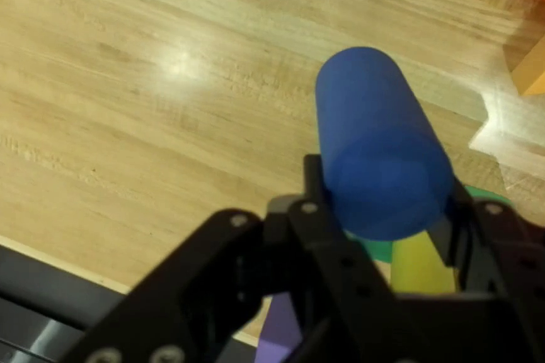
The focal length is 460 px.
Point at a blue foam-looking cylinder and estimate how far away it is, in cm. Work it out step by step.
Location: (387, 168)
Endpoints: (324, 171), (425, 117)
Size in pixels = sqrt((425 - 324)^2 + (171 - 117)^2) = 115 px
Actual size: about 3.8 cm
Distance = focal length * actual size / size in pixels = 460 * 3.8 / 115 = 15.2 cm
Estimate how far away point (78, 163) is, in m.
0.45
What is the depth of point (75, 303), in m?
2.46
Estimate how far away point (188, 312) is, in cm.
8.9
